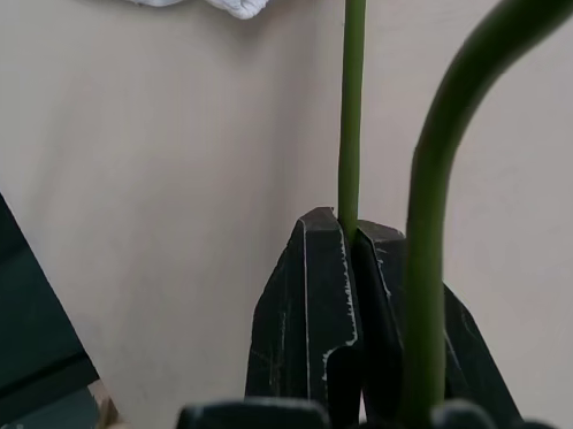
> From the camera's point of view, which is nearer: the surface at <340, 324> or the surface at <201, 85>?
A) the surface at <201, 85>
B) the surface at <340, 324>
B
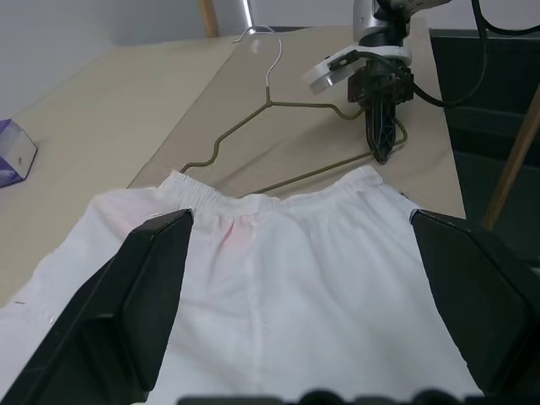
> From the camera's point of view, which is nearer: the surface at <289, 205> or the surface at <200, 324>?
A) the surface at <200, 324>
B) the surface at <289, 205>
A
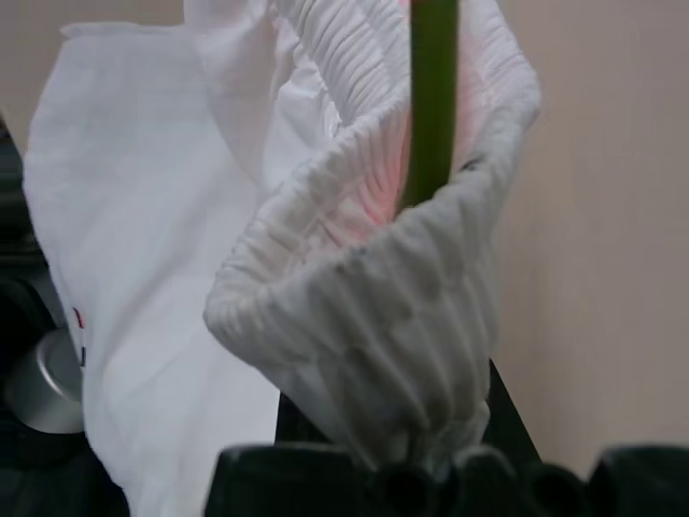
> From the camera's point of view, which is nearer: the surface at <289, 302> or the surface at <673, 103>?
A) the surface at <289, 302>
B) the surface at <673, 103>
A
